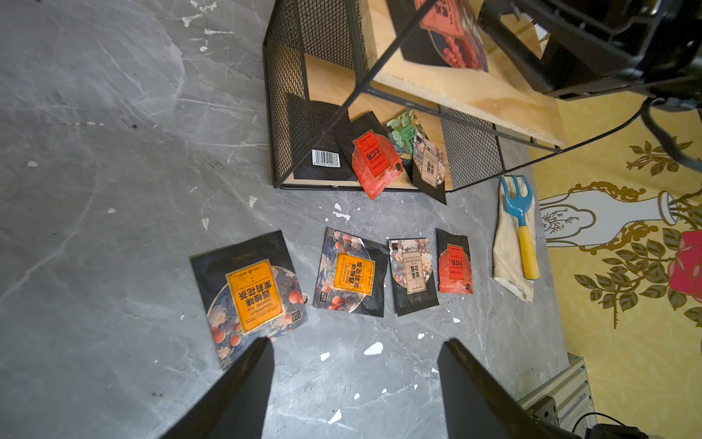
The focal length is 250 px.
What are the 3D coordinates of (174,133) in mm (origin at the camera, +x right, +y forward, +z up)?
(-157, 215, 65)

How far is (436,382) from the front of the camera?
324 mm

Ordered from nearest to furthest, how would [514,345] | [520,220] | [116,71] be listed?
[116,71]
[514,345]
[520,220]

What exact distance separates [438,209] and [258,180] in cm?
28.2

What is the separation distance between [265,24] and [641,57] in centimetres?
32.7

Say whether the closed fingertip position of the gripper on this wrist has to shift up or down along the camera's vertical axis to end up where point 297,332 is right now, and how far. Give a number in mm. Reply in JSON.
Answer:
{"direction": "down", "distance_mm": 59}

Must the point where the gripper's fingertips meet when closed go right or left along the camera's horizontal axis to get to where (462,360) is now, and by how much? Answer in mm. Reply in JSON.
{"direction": "right", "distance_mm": 35}

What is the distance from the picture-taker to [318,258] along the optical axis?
268 mm

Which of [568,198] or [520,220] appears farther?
[568,198]

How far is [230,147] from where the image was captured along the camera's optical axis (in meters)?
0.239

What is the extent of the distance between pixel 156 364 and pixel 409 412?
0.268 m

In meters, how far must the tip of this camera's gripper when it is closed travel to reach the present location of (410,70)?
0.137

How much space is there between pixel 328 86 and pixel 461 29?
0.167 meters

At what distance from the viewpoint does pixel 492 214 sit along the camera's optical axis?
0.490m

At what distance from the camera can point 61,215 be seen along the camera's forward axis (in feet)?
0.553

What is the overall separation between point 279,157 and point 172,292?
140mm

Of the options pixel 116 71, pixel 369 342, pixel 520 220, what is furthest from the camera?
pixel 520 220

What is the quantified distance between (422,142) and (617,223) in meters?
0.558

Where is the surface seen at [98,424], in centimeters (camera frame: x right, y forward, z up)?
(-16.6, 16.0, -12.9)

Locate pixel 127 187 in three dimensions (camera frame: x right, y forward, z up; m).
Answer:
(-0.175, 0.190, 0.018)

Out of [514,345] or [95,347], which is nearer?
[95,347]

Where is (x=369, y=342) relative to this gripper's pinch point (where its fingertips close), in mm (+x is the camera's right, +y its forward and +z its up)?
(19, 186, -89)

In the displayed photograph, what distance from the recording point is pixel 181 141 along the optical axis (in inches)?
8.53

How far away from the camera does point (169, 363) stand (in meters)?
0.184

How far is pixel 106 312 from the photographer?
17.1cm

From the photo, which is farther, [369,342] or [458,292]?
[458,292]

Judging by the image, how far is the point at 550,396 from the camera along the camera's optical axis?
47.6 centimetres
